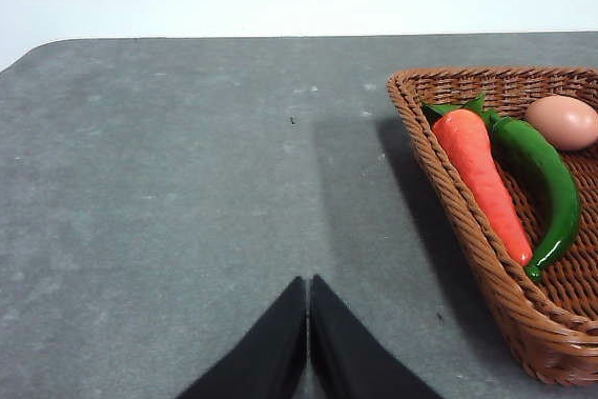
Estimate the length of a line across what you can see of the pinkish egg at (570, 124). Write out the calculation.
True size ≈ 5.5 cm
Edges: (542, 97), (592, 145)
Size in the image = √((592 − 542)² + (145 − 97)²) = 69 px
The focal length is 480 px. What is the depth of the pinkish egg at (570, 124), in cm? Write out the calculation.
Distance from the camera = focal length × true size ÷ size in the image = 480 × 5.5 ÷ 69 = 38.3 cm
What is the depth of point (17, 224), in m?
0.335
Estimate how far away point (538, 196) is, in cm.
33.2
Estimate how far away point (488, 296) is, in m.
0.237
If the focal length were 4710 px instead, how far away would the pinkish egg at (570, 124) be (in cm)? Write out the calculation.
Distance from the camera = focal length × true size ÷ size in the image = 4710 × 5.5 ÷ 69 = 375.4 cm
